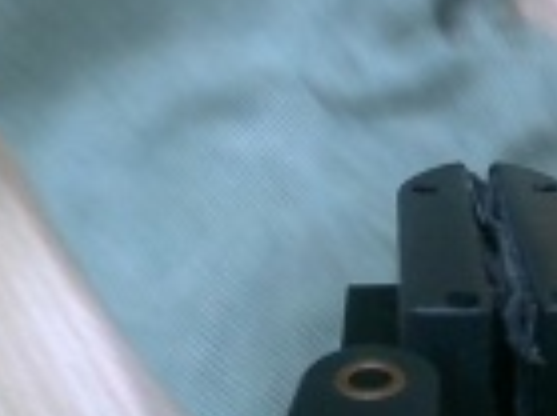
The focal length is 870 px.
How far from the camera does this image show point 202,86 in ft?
0.416

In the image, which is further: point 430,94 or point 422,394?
point 430,94

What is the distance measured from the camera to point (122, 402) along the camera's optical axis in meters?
0.133

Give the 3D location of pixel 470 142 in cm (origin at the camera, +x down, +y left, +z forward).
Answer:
(-0.9, -2.6, 11.7)

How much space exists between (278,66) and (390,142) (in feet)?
0.066

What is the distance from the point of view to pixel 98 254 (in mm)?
132

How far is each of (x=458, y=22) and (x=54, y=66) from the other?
62 millimetres

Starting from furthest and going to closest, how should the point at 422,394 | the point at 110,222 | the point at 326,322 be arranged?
the point at 110,222, the point at 326,322, the point at 422,394

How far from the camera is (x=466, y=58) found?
12.0 cm

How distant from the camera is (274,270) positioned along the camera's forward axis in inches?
4.44

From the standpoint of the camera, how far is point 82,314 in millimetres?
139

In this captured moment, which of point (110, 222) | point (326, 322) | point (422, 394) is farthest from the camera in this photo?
point (110, 222)

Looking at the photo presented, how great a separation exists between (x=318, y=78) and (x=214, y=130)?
0.053ft

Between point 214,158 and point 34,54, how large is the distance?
3.7 cm

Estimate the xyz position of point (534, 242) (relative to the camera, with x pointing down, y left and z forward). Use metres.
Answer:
(0.003, -0.023, 0.075)

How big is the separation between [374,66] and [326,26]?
1.0 cm

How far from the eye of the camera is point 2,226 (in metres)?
0.147

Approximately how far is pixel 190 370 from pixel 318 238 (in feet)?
0.076

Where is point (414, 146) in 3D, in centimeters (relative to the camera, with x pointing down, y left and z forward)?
(-0.9, -1.9, 11.8)

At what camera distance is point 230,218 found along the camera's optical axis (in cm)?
11.8

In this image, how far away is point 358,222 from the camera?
0.373 feet
